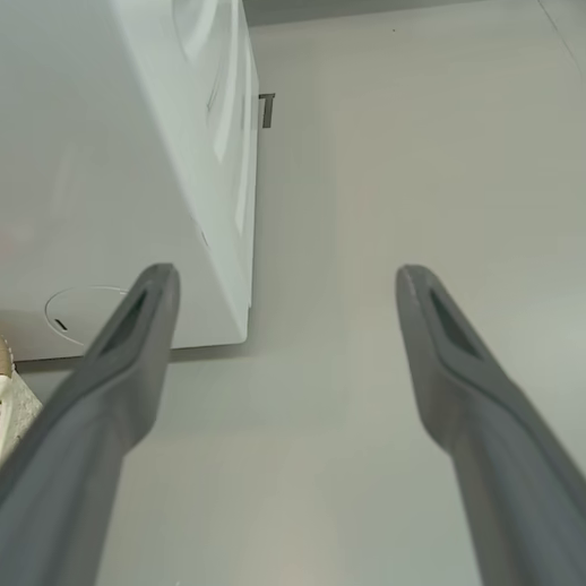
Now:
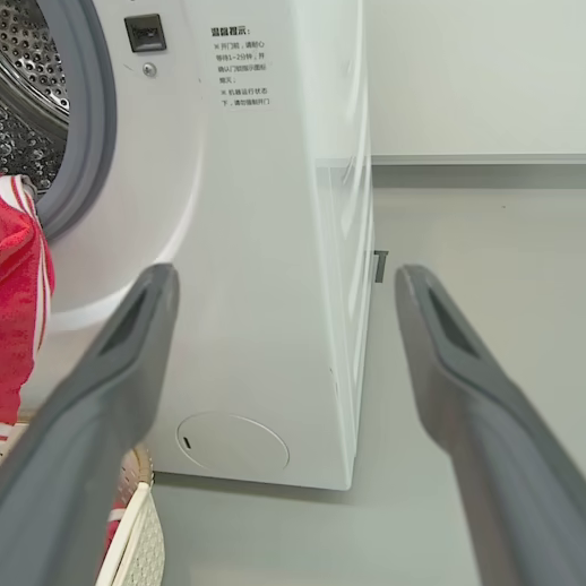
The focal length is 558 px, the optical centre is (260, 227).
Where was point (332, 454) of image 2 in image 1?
[219, 311]
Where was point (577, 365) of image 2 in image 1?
[470, 183]
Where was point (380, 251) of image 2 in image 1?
[266, 94]
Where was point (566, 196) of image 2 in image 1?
[457, 11]
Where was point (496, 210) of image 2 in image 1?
[386, 35]
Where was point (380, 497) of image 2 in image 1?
[280, 342]
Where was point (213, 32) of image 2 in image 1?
out of view
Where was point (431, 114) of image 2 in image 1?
out of view
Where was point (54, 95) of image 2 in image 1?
out of view
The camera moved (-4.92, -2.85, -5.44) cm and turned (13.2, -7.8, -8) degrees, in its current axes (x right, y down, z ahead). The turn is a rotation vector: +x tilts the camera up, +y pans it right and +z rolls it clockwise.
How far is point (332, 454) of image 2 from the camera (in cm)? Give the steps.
Match in image 1: (219, 311)
Lens distortion: small
Without the rotation = (219, 311) rotated by (-13.2, 7.8, 8) degrees = (274, 447)
Disparity in x = 274 − 332 = -58 px
Pixels from centre = 274 − 260 = 14 px
Depth = (focal length × move right − pixels from centre × move ahead) / disparity = (558 × (-4.92) − 14 × (-5.44)) / (-58) = (-2745.36 − (-76.16)) / (-58) = -2669.2 / (-58) = 46.0 cm
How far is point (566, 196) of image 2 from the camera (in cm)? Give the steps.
Match in image 1: (457, 11)
Lens distortion: small
Without the rotation = (457, 11) rotated by (-13.2, 7.8, 8) degrees = (554, 174)
Disparity in y = 174 − 196 = -22 px
Pixels from centre = 174 − 227 = -53 px
Depth = (focal length × move down − pixels from centre × move ahead) / disparity = (558 × (-2.85) − (-53) × (-5.44)) / (-22) = (-1590.3 − 288.32) / (-22) = -1878.62 / (-22) = 85.4 cm
